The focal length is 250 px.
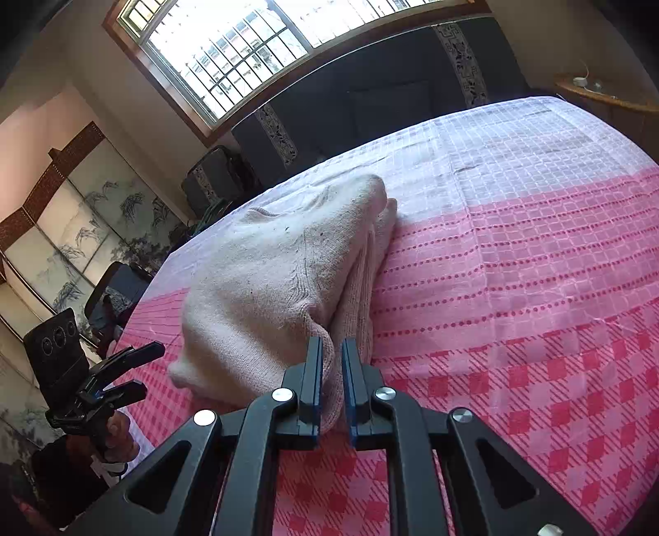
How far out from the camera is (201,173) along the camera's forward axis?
4.923 feet

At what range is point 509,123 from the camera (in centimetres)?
24.5

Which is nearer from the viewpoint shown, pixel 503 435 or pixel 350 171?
pixel 503 435

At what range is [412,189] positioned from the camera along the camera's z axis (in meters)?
0.266

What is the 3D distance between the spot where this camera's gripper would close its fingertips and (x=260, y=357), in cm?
6.0

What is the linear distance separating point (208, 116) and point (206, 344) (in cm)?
193.3

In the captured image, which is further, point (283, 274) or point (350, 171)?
point (350, 171)

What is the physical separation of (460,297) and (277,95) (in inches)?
52.43

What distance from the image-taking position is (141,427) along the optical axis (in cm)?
27.2

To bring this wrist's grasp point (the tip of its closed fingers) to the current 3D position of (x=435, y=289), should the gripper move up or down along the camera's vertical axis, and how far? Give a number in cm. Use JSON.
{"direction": "up", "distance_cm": 3.0}

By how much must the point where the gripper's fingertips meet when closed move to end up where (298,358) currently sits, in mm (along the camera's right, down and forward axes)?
(-20, 11, 22)

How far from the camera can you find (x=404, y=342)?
16.6 centimetres

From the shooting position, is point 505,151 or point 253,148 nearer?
point 505,151

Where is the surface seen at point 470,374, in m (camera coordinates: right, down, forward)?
(0.084, 0.056, 0.126)

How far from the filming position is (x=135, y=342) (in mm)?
510

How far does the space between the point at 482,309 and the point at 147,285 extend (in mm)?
1859

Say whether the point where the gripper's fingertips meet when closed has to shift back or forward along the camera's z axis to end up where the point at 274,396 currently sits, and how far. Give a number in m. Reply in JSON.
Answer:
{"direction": "back", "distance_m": 0.055}

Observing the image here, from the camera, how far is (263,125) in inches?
45.83

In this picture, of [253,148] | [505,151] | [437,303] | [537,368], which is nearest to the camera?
[537,368]

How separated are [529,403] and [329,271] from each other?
0.151 metres

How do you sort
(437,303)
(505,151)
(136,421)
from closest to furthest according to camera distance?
1. (437,303)
2. (505,151)
3. (136,421)

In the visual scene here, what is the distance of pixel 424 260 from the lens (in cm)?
19.8

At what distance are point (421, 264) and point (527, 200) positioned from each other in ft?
0.403

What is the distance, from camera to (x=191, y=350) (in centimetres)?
20.5

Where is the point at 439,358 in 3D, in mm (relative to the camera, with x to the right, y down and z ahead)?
(69, 49, 144)

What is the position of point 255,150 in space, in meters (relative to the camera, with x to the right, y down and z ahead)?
(-0.430, -0.752, 1.283)

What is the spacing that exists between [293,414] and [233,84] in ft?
6.437
